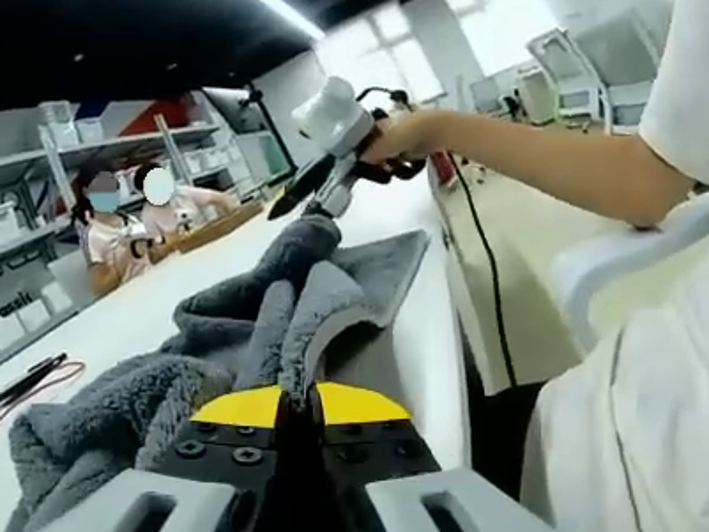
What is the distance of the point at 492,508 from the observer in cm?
5.5

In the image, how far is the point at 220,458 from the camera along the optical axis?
0.071 m

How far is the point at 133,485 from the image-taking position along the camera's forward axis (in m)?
0.052

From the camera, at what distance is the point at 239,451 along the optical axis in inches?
2.86

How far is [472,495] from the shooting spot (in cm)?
5.8

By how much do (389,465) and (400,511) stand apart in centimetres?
1.8

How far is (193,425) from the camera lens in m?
0.081

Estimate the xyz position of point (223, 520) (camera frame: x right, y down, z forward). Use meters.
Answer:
(-0.020, 0.045, 0.051)

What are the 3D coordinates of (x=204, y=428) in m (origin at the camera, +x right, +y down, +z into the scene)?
(-0.035, 0.041, 0.080)

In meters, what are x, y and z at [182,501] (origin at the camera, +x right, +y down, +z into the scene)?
(-0.028, 0.043, 0.051)

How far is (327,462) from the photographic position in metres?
0.075

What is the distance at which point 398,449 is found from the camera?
7.8 cm

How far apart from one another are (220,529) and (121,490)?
0.065 ft

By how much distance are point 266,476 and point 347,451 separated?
19 millimetres

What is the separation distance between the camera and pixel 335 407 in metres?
0.097
